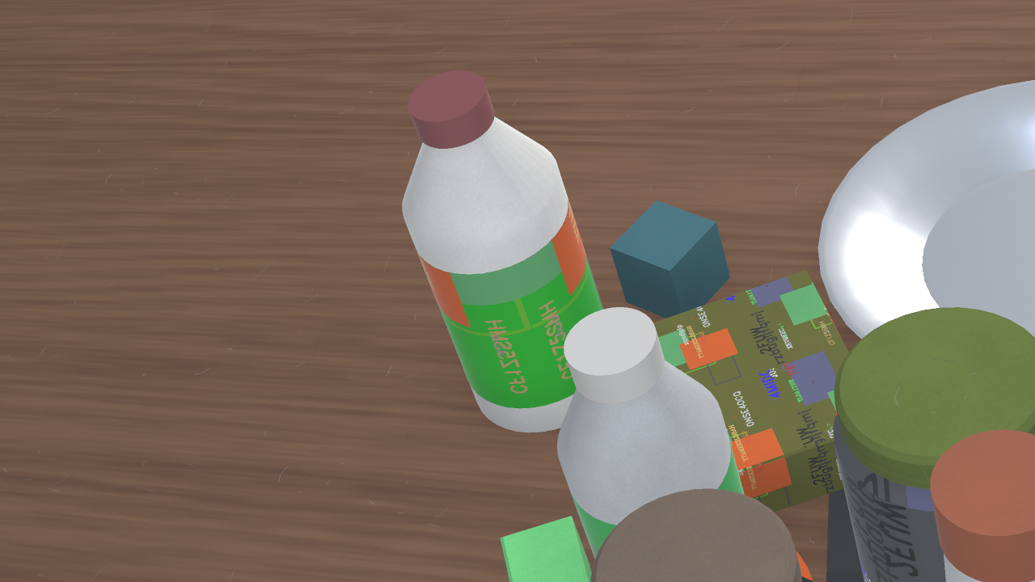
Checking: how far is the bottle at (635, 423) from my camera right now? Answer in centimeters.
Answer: 60.9 centimeters.
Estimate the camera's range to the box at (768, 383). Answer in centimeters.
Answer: 73.3 centimeters.
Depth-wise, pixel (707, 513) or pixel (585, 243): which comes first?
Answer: Pixel (707, 513).
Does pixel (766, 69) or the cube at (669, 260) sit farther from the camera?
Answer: Pixel (766, 69).
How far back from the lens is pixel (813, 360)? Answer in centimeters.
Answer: 73.6 centimeters.
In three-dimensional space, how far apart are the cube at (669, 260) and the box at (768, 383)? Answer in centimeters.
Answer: 8.5 centimeters.
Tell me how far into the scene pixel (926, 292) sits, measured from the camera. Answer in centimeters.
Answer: 78.0 centimeters.
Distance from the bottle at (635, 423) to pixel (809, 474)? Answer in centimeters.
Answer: 13.0 centimeters.
